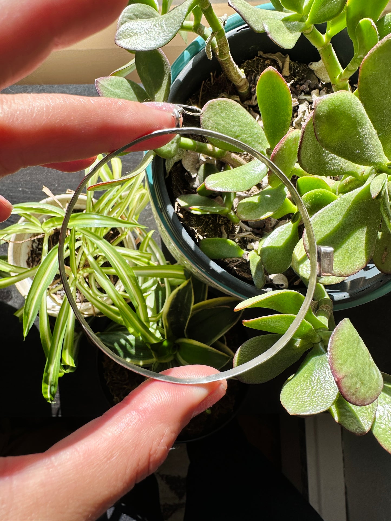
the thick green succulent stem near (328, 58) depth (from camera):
27.5 cm
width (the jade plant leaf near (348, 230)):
4.0 cm
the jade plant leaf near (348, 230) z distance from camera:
24.8 cm
